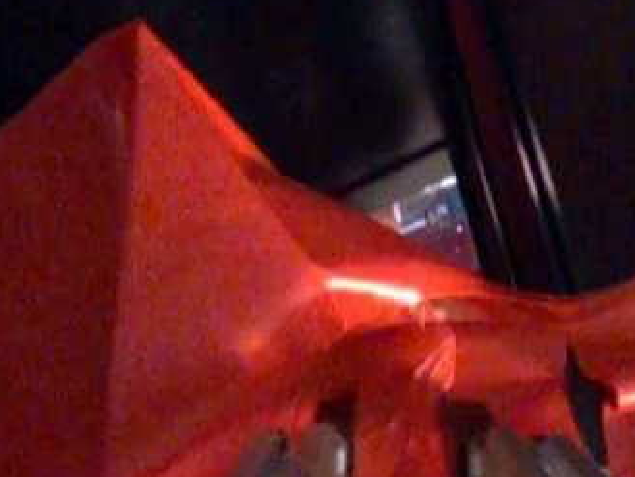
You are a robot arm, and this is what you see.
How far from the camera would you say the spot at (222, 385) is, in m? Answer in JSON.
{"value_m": 0.192}
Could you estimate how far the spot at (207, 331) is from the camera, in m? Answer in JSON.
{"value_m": 0.193}
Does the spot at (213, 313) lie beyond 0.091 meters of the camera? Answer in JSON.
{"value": true}
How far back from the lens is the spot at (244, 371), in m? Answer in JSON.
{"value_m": 0.192}
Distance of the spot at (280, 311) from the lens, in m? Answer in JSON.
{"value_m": 0.192}
